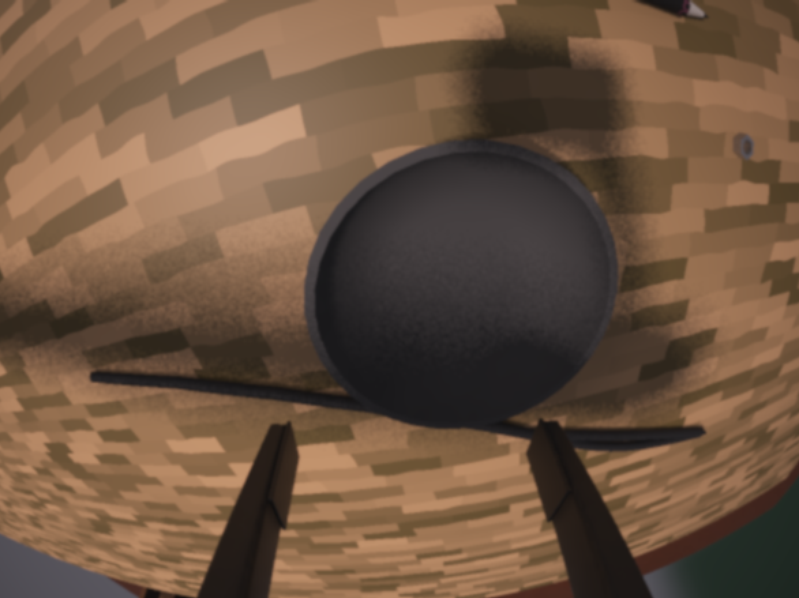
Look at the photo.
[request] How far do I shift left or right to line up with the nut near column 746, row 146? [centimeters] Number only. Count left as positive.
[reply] -13.9
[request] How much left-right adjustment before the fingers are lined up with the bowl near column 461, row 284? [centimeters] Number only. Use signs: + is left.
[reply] -1.6
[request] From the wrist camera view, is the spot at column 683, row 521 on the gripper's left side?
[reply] nope
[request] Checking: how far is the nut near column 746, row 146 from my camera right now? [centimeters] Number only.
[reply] 8.9
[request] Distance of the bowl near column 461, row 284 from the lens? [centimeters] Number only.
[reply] 12.3
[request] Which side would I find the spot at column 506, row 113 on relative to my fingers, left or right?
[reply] right
